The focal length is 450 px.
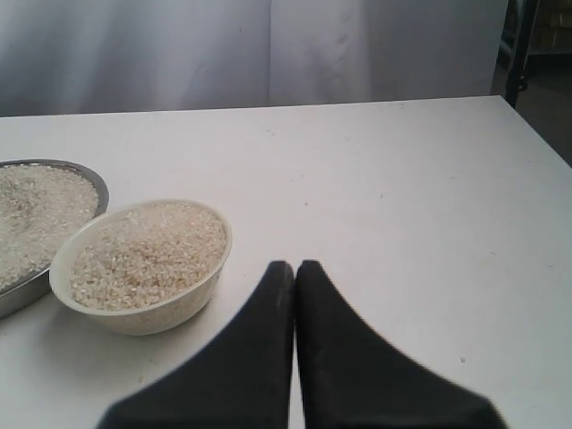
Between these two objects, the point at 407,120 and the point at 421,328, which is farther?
the point at 407,120

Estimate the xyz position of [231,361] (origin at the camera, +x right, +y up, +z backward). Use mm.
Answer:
(-9, -23, -73)

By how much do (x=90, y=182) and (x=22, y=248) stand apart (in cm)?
10.7

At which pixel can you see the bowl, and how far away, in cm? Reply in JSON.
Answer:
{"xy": [139, 314], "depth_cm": 29.4}

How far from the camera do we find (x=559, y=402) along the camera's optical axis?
28.5cm

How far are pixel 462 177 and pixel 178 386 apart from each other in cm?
48.0

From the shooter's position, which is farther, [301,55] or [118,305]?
[301,55]

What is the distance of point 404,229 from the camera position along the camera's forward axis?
0.427m

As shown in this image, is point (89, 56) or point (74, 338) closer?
point (74, 338)

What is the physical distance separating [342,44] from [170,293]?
60.9cm

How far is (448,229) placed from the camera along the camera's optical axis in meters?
0.424

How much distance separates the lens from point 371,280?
37.6cm

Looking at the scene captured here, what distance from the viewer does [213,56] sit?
0.836 m

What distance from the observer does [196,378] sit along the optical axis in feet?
0.220

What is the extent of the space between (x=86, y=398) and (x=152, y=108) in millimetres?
704

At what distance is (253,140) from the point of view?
1.944 feet

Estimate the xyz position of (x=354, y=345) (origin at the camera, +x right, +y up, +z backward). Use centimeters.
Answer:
(1.1, -2.2, -7.8)

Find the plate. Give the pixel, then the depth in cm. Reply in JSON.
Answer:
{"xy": [88, 176], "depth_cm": 46.7}

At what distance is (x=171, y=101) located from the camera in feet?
2.936
